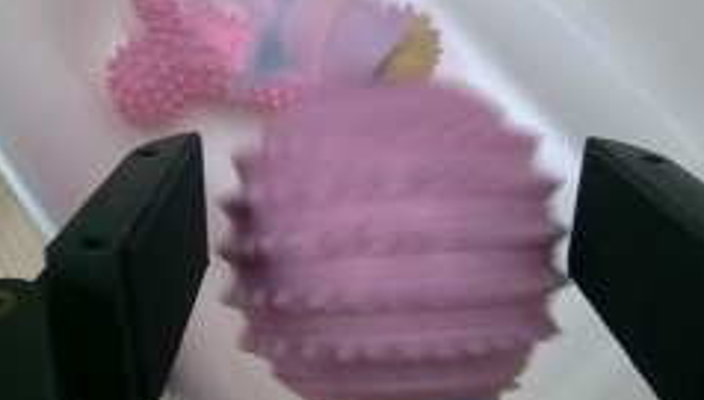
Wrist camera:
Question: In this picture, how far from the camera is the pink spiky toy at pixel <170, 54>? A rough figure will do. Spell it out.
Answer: twenty-three centimetres

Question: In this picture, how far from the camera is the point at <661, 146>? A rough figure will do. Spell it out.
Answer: twenty-four centimetres

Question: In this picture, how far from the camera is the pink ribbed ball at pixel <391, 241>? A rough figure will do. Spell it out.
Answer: eight centimetres

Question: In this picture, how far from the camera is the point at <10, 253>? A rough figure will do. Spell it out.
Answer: twenty-four centimetres

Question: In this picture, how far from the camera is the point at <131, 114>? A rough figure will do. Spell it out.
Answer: twenty-three centimetres

